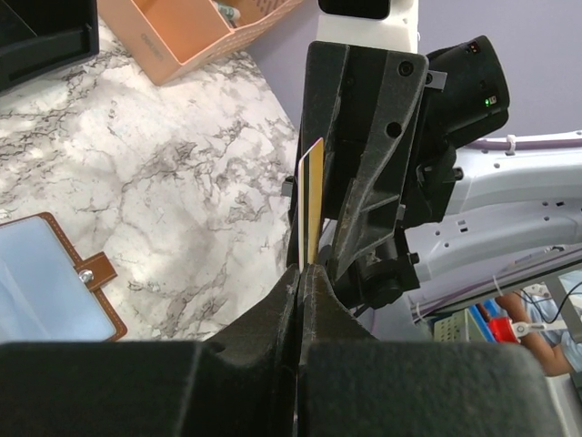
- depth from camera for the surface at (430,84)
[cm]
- ~21.3 cm
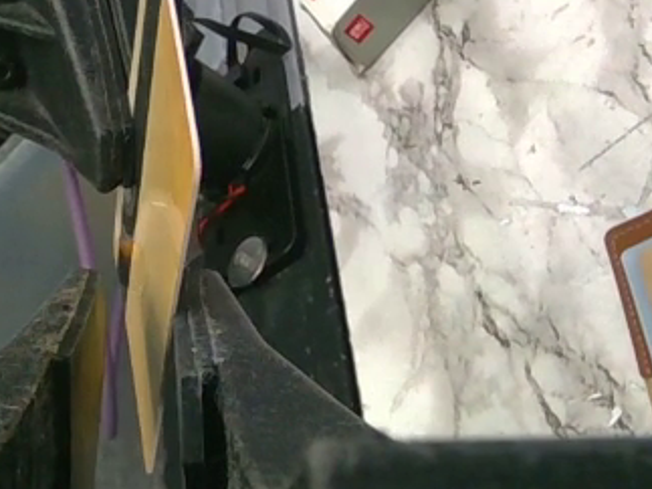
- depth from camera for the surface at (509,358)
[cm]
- ~33.9 cm
